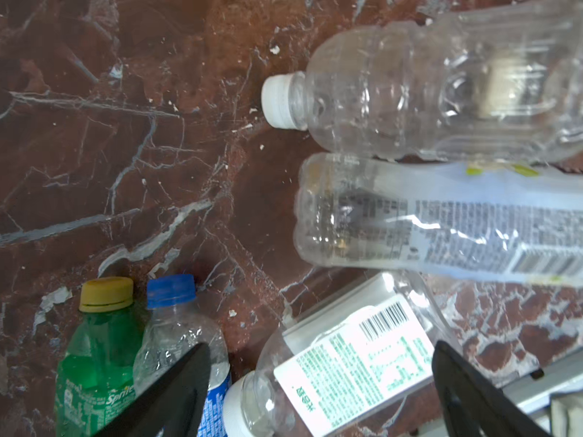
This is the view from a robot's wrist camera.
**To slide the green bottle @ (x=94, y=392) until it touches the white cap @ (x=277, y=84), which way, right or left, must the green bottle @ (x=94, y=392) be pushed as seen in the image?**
right

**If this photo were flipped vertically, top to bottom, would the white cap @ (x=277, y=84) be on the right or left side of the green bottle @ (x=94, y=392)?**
right

